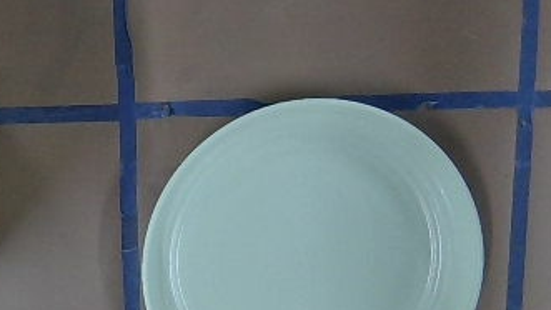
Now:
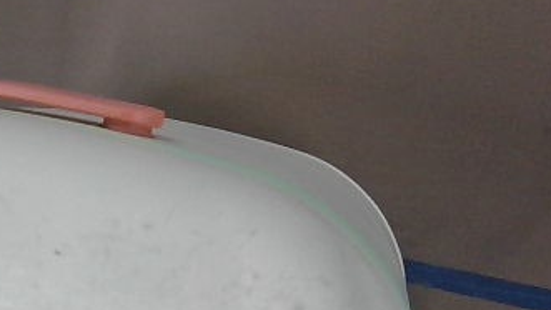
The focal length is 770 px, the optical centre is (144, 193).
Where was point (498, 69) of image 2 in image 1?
out of view
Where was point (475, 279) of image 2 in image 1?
[41, 109]
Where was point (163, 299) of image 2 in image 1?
out of view
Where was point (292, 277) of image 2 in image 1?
out of view
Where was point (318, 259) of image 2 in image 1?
out of view
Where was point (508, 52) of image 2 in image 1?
out of view
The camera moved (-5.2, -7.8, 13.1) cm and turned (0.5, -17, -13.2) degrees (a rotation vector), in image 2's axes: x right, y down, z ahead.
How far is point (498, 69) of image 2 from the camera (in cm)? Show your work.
Same point in image 1: out of view, so can't triangulate
Depth by eye ~ 31.1 cm
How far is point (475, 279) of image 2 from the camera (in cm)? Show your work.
Same point in image 1: (41, 109)
Lens distortion: small
Without the rotation = (41, 109) rotated by (-0.5, 17, 13.2) degrees = (291, 120)
Parallax in x = 291 - 475 = -184 px
Pixels from centre = 291 - 144 = 147 px
Depth = (focal length * move right - pixels from centre * move ahead) / parallax = (770 * (-5.2) - 147 * 13.1) / (-184) = (-4004 - 1925.7) / (-184) = -5929.7 / (-184) = 32.2 cm
